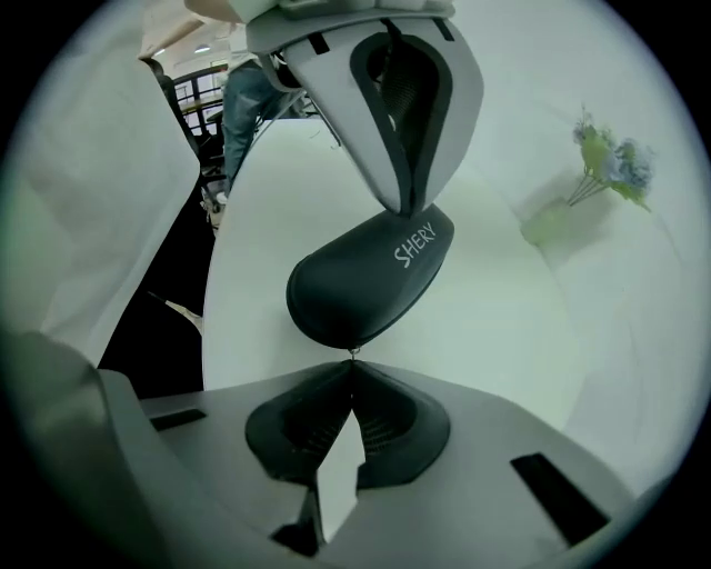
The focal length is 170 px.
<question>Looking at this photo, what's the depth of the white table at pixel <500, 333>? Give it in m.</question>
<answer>about 0.155 metres</answer>
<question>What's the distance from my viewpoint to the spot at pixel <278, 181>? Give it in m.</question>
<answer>about 0.193 metres</answer>
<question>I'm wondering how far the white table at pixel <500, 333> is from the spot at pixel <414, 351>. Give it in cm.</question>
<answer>about 12.2 centimetres</answer>
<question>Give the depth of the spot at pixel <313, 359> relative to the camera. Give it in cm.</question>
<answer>about 11.3 centimetres</answer>
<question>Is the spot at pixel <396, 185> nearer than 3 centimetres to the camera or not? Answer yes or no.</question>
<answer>no</answer>
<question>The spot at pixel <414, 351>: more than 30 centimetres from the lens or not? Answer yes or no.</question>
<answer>no</answer>
